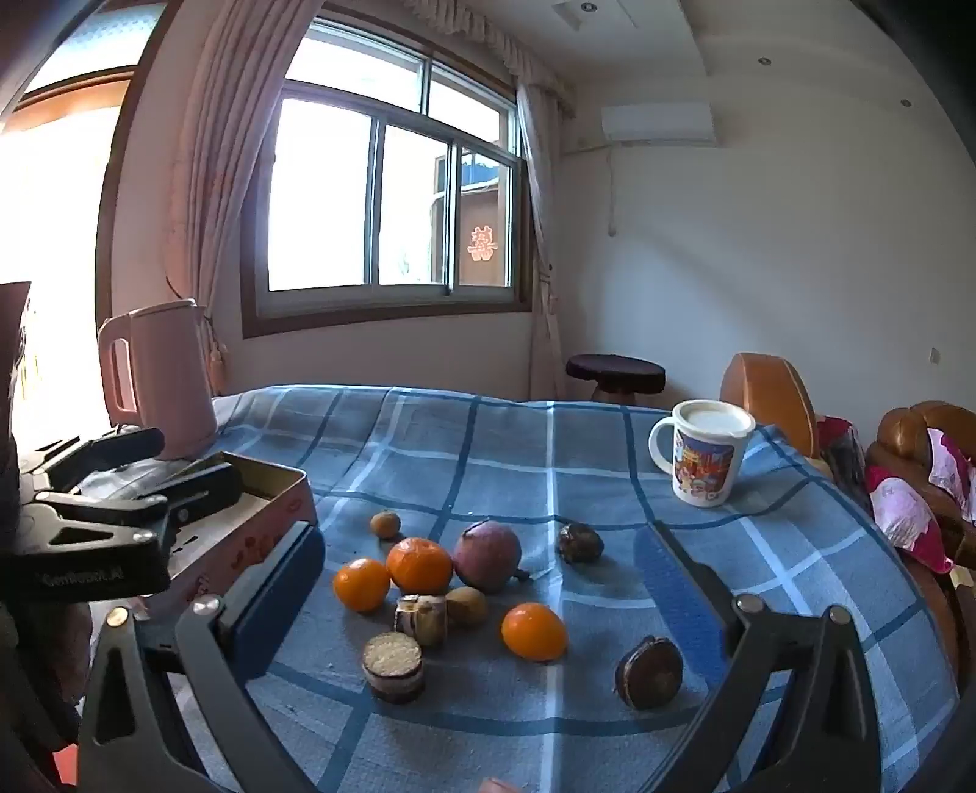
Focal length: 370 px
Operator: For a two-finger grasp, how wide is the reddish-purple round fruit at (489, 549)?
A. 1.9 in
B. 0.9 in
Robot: A
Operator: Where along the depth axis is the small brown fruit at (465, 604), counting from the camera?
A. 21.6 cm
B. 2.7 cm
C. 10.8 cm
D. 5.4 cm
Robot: A
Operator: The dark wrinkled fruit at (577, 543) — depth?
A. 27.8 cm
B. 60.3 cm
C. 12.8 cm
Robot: A
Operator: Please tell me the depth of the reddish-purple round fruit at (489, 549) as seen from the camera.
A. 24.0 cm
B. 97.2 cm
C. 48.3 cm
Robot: A
